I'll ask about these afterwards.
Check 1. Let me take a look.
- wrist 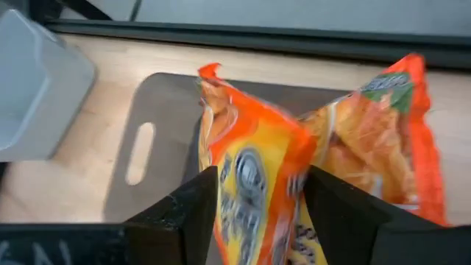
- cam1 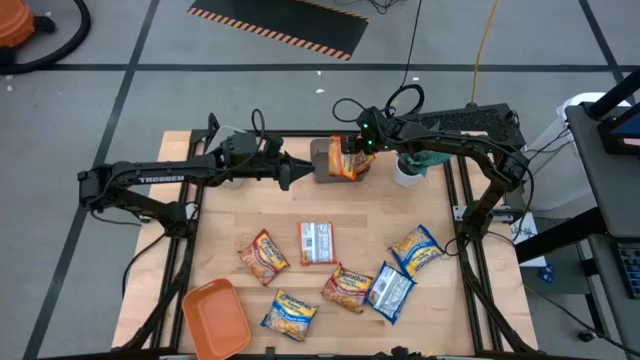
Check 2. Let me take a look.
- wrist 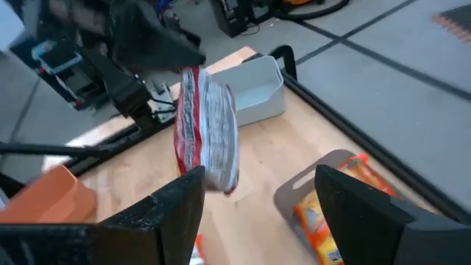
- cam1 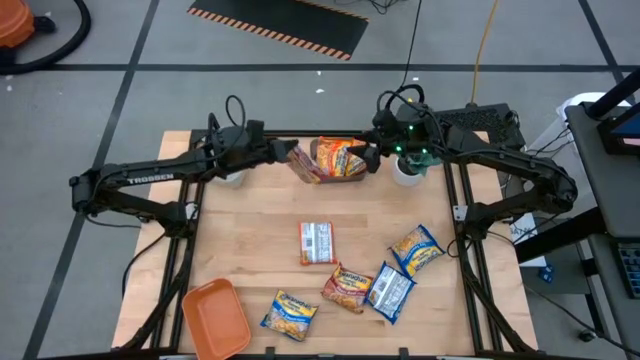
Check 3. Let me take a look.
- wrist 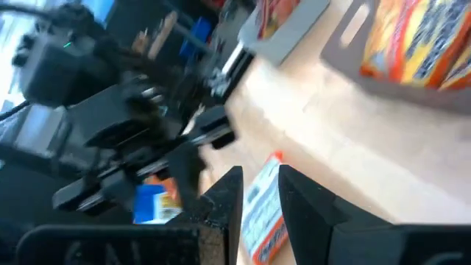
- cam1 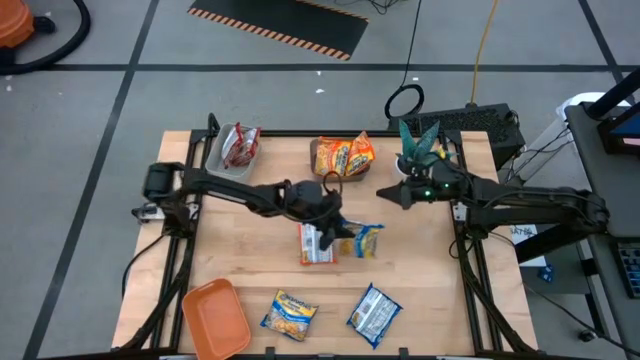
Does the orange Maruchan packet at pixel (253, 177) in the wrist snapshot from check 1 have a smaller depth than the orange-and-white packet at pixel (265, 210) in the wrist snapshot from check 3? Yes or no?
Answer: yes
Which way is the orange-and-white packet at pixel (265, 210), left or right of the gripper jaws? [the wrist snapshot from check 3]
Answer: right
